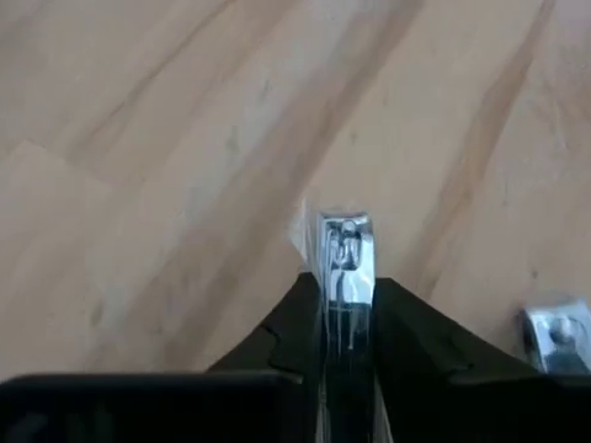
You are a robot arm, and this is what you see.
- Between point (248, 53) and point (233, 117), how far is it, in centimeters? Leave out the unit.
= 2.2
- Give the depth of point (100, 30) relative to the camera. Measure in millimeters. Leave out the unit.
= 118
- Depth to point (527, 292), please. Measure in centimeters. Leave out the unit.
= 9.3
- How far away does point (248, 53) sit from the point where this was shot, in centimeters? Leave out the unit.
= 11.6
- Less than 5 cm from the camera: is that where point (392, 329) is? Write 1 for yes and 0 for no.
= 0
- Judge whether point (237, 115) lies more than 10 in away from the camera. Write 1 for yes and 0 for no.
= 0
